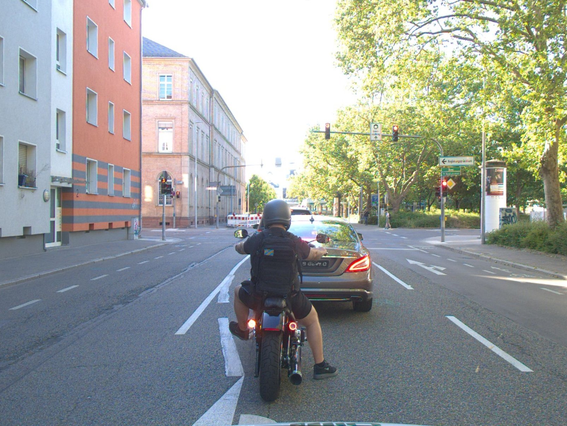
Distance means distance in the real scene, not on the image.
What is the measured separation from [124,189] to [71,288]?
18133 millimetres

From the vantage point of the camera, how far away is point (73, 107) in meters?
22.2

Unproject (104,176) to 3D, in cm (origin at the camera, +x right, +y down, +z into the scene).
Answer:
(-790, -155, 2559)

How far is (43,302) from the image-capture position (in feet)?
32.8

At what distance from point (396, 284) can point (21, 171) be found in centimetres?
1254

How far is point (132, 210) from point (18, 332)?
2295 centimetres

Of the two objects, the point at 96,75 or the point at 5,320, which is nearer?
the point at 5,320

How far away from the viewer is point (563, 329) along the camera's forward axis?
7.70m

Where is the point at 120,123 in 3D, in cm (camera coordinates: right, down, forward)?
(-785, -414, 2791)

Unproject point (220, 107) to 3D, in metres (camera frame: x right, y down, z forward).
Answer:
(-7.33, -11.80, 67.48)

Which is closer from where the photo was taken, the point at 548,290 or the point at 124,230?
the point at 548,290

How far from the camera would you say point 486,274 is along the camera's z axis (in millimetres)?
14578

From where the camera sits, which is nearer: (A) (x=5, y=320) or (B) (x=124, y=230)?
(A) (x=5, y=320)

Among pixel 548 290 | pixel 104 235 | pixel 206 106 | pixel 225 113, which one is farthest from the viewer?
pixel 225 113

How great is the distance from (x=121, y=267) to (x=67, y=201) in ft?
23.8

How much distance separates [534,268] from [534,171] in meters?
11.0

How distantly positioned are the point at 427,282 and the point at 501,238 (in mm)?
13633

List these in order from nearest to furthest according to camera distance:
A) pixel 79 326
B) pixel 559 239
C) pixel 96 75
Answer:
pixel 79 326 → pixel 559 239 → pixel 96 75

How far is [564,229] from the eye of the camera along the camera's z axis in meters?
18.5

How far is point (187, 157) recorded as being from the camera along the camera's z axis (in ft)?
159

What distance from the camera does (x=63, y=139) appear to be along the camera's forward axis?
21.6 metres

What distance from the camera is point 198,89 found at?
2118 inches

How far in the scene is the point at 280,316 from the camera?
475 centimetres
